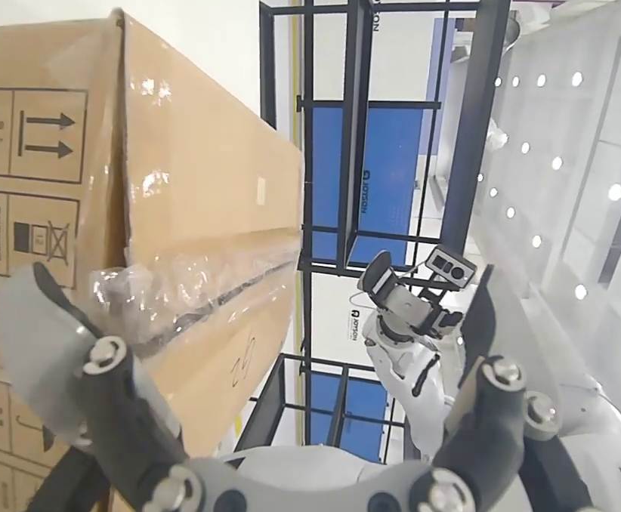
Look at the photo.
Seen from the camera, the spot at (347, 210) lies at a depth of 105 centimeters.
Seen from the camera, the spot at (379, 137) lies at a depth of 297 centimeters.
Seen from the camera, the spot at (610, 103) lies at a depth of 440 centimeters.
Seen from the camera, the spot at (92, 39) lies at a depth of 12 centimeters.
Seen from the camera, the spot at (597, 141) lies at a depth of 464 centimeters.
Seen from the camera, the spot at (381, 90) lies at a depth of 285 centimeters.
